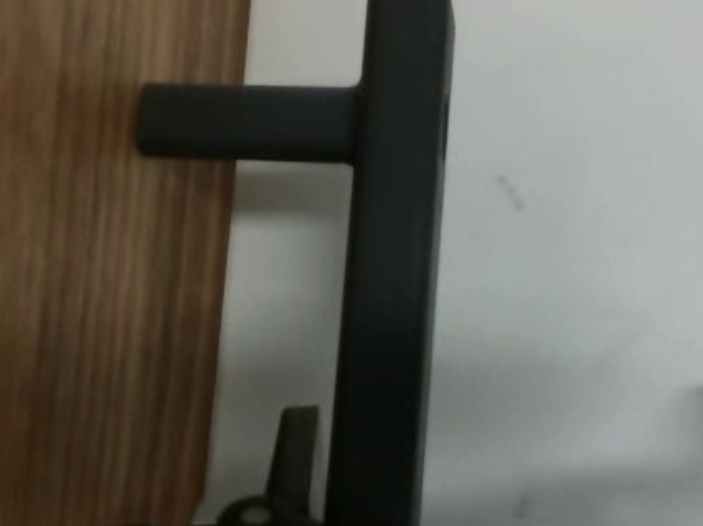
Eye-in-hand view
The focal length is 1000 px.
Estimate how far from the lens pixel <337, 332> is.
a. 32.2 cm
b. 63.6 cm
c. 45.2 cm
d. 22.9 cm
d
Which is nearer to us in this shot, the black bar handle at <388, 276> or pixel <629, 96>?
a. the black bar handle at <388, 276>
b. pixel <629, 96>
a
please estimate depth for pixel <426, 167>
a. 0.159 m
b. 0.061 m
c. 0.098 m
a
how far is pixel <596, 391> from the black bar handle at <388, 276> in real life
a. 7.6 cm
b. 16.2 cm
a
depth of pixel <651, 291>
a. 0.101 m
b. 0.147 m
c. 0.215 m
c
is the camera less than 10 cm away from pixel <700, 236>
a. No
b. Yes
a
